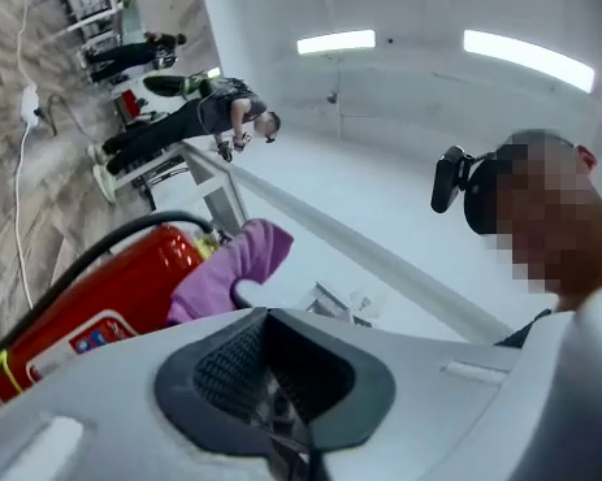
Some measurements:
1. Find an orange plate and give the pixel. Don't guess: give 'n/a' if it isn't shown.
n/a
2. Where in the image do you see the cloth, and how far from the camera (in metres)? Don't guess: give 'n/a' if it isn't shown.
232,264, 0.17 m
3. Which is closest to the camera between the spot at pixel 183,70 and the spot at pixel 379,137? Reply in plain English.
Closer: the spot at pixel 379,137
4. For this image, determine the depth of the spot at pixel 134,269. Report lengths in metres. Reply in plain English.
It's about 0.17 m away.
